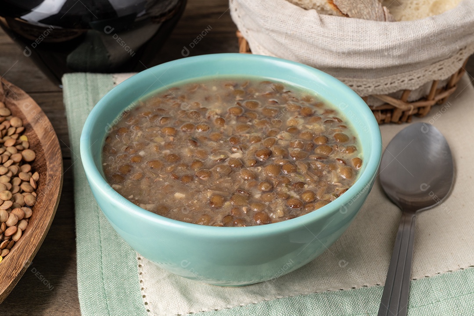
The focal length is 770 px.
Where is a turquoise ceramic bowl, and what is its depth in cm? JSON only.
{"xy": [230, 243], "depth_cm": 33.8}
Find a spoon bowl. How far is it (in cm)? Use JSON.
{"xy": [418, 168], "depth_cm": 45.7}
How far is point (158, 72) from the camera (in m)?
0.419
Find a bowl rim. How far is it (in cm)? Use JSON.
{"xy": [234, 231], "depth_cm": 33.5}
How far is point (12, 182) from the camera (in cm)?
43.3
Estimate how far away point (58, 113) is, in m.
0.528
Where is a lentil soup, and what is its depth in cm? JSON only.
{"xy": [231, 153], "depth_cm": 38.5}
